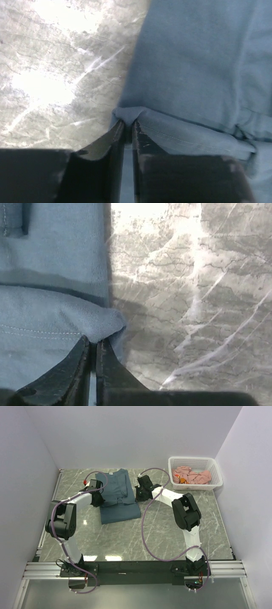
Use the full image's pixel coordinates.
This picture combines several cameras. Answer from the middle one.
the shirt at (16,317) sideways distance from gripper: left: 0.046 meters
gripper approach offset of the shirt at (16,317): 0.016 meters
